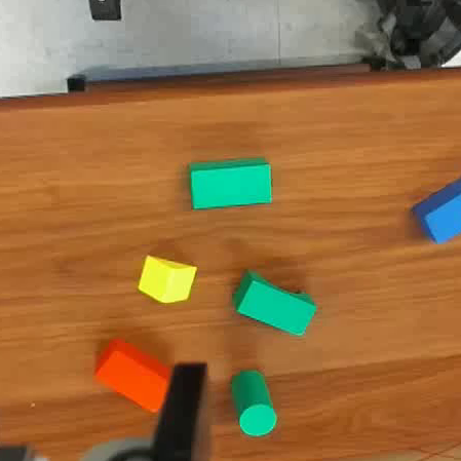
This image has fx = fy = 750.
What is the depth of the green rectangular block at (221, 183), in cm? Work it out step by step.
Physical size ≈ 6.0 cm
Edge pixels: (191, 186), (270, 180)
Size in pixels = √((270 − 191)² + (186 − 180)²) = 79 px
Distance = focal length × physical size / size in pixels = 750 × 6.0 / 79 = 57.0 cm
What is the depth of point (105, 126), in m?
0.566
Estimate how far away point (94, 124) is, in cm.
56.4
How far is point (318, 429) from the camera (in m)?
0.700
